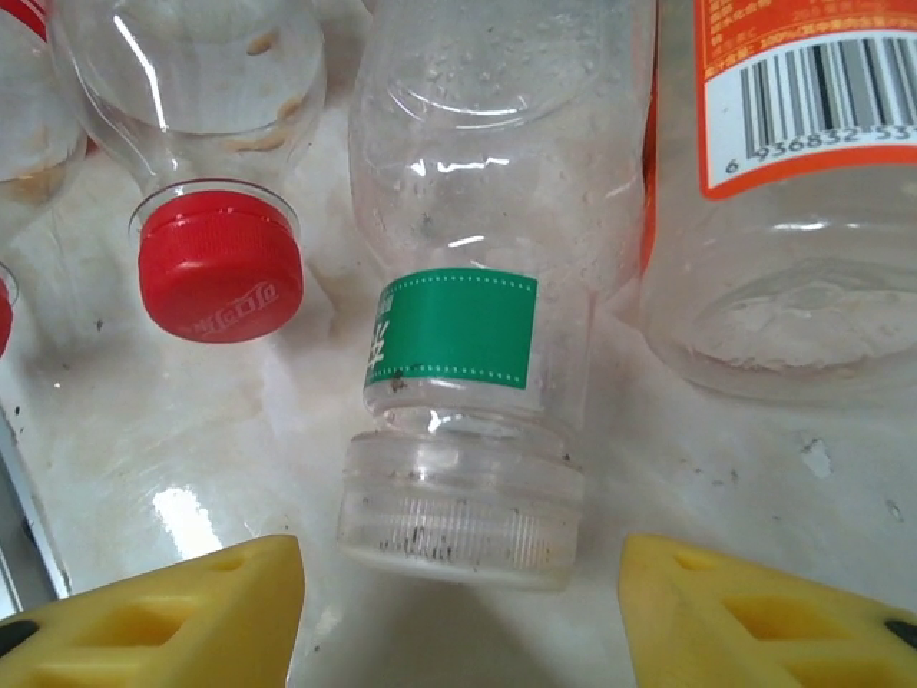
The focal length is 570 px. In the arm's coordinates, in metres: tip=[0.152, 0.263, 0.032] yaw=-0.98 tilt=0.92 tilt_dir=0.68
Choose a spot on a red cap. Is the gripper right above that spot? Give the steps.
Red cap: pixel (217, 265)
Where the gripper would land: (462, 563)
Error right in the picture ~ -0.040 m
Error up in the picture ~ 0.048 m
Picture right, in the arm's axes = (cos(yaw), sin(yaw)) = (cos(-0.98), sin(-0.98)) = (0.557, -0.830)
Picture up, in the arm's axes = (-sin(yaw), cos(yaw)) = (0.830, 0.557)
Move = error right * picture right + error up * picture up = -0.040 * (0.557, -0.830) + 0.048 * (0.830, 0.557) = (0.018, 0.060) m
Goal = tip + move = (0.152, 0.263) + (0.018, 0.060) = (0.170, 0.323) m
Distance to move = sqrt(0.018**2 + 0.060**2) = 0.063 m
Lined up (within 0.02 m)? 0.063 >= 0.02, so no
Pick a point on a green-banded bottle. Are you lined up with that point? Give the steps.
Green-banded bottle: pixel (454, 327)
Where the gripper would land: (462, 563)
Error right in the picture ~ 0.002 m
Error up in the picture ~ 0.031 m
Picture right, in the arm's axes = (cos(yaw), sin(yaw)) = (cos(-0.98), sin(-0.98)) = (0.557, -0.830)
Picture up, in the arm's axes = (-sin(yaw), cos(yaw)) = (0.830, 0.557)
Move = error right * picture right + error up * picture up = 0.002 * (0.557, -0.830) + 0.031 * (0.830, 0.557) = (0.027, 0.016) m
Goal = tip + move = (0.152, 0.263) + (0.027, 0.016) = (0.179, 0.279) m
Distance to move = sqrt(0.027**2 + 0.016**2) = 0.031 m
Lined up (within 0.02 m)? 0.031 >= 0.02, so no
